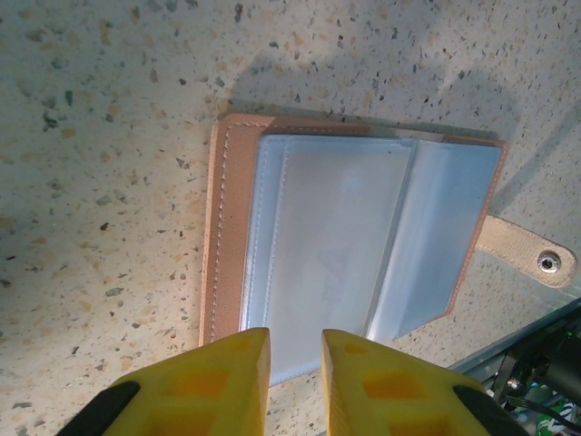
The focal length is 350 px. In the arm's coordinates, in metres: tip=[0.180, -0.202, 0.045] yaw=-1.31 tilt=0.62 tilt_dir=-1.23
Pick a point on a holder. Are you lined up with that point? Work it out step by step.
Holder: at (318, 263)
Where the gripper would land if lowered vertically: (243, 292)
Error right in the picture ~ 0.028 m
Error up in the picture ~ 0.003 m
Picture right, in the arm's axes = (cos(yaw), sin(yaw)) = (cos(-1.31), sin(-1.31)) = (0.258, -0.966)
Picture up, in the arm's axes = (-sin(yaw), cos(yaw)) = (0.966, 0.258)
Move = error right * picture right + error up * picture up = 0.028 * (0.258, -0.966) + 0.003 * (0.966, 0.258) = (0.010, -0.026) m
Goal = tip + move = (0.180, -0.202) + (0.010, -0.026) = (0.190, -0.228) m
Length of the move = sqrt(0.010**2 + (-0.026)**2) = 0.028 m
Lined up (within 0.02 m)? 0.028 >= 0.02, so no
